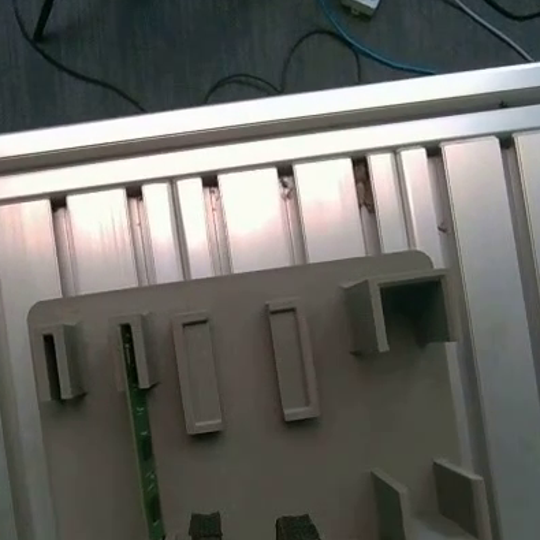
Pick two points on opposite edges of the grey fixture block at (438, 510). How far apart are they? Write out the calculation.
Real size ≈ 4.9 cm
Edge pixels: (379, 519), (486, 504)
Apparent size = sqrt((486 - 379)^2 + (519 - 504)^2) = 108 px
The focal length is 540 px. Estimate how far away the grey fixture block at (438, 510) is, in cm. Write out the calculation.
Distance from the camera = focal length * real size / apparent size = 540 * 4.9 / 108 = 24.5 cm
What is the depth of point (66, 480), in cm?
26.9
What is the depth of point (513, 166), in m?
0.287
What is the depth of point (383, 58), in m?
1.130
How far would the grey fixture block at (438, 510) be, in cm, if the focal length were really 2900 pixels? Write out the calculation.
Distance from the camera = focal length * real size / apparent size = 2900 * 4.9 / 108 = 131.6 cm
